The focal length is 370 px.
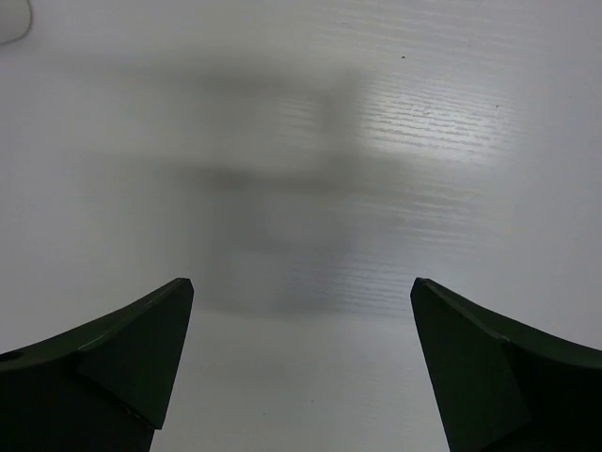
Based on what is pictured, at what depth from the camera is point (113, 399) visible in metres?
0.087

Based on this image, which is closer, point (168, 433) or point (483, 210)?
point (483, 210)

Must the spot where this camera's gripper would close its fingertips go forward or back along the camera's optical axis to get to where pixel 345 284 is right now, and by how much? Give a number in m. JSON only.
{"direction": "forward", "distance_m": 0.074}

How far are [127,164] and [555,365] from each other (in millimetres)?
217

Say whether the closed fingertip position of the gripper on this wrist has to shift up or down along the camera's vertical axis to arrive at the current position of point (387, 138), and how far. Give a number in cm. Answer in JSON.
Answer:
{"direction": "up", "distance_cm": 7.0}

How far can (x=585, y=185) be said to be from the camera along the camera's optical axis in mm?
194

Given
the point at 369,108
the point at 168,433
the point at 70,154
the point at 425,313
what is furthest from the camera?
the point at 168,433

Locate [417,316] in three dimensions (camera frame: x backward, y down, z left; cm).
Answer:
(-14.3, 3.3, -4.2)

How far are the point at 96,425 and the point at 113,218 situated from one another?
16.7 cm

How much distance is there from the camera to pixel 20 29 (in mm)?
194

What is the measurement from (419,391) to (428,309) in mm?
139

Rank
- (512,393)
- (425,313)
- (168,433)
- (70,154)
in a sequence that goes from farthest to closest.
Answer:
(168,433) → (70,154) → (425,313) → (512,393)

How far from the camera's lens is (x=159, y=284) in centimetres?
23.3

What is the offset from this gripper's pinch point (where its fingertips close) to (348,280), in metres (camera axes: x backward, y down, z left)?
(-0.073, 0.008, -0.027)

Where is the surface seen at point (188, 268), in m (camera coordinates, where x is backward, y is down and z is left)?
(-0.228, 0.024, 0.074)

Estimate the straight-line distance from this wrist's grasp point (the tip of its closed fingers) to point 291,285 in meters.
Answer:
0.078

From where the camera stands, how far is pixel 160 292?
122 mm

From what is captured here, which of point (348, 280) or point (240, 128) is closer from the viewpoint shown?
point (240, 128)

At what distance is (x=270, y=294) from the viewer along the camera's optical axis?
0.750 ft

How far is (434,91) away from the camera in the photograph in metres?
0.187

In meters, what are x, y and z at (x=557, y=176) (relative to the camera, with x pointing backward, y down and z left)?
(-0.194, -0.029, -0.132)

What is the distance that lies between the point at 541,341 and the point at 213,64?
0.186 metres

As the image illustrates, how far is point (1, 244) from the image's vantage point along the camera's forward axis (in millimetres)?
234

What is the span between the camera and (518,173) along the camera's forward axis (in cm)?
19.5

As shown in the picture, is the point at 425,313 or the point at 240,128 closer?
the point at 425,313

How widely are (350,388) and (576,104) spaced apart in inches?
8.17

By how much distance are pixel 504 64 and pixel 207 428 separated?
294mm
